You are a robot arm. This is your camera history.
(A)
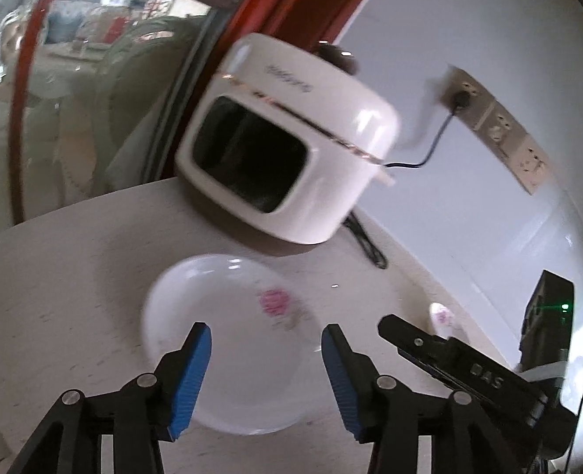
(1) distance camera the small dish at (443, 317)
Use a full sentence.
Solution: Measured from the camera, the small dish at (443, 317) is 441 millimeters away.
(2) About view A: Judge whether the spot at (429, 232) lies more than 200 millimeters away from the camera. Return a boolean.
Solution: True
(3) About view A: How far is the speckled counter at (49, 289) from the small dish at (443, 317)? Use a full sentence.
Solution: A string stretched from the speckled counter at (49, 289) to the small dish at (443, 317) would measure 569 millimeters.
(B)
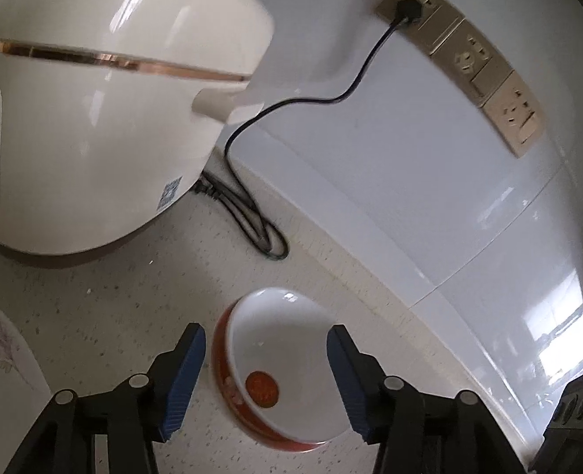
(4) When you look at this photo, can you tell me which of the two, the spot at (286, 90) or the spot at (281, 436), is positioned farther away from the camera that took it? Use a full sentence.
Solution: Between the spot at (281, 436) and the spot at (286, 90), the one that lies farther from the camera is the spot at (286, 90).
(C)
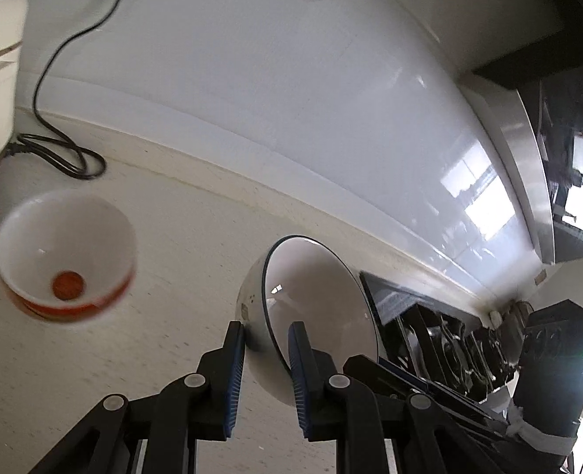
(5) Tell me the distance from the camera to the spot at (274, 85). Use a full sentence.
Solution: The z-distance from the camera to the spot at (274, 85) is 319 millimeters.
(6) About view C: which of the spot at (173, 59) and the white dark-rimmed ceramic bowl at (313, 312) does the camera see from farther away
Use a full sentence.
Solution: Given the spot at (173, 59) and the white dark-rimmed ceramic bowl at (313, 312), the farther one from the lens is the spot at (173, 59).
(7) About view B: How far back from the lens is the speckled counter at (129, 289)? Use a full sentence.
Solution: The range from the camera to the speckled counter at (129, 289) is 192 millimeters.
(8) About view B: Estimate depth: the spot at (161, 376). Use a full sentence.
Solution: The spot at (161, 376) appears at a camera distance of 74 millimeters.
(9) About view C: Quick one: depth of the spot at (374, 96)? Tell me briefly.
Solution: The spot at (374, 96) is at a depth of 347 millimeters.
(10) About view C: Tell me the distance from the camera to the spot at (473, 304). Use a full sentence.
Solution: The image puts the spot at (473, 304) at a depth of 895 millimeters.
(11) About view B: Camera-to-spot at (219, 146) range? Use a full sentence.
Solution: The image puts the spot at (219, 146) at a depth of 369 millimeters.
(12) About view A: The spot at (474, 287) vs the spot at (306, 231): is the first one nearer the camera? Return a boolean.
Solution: False
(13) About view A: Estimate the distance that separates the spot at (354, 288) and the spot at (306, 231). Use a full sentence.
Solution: A string stretched from the spot at (354, 288) to the spot at (306, 231) would measure 138 millimeters.
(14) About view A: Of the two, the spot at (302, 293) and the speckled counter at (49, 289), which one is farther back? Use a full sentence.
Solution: Between the spot at (302, 293) and the speckled counter at (49, 289), the one lying at greater depth is the spot at (302, 293).
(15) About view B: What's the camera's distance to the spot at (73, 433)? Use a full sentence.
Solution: The spot at (73, 433) has a depth from the camera of 40 millimeters.
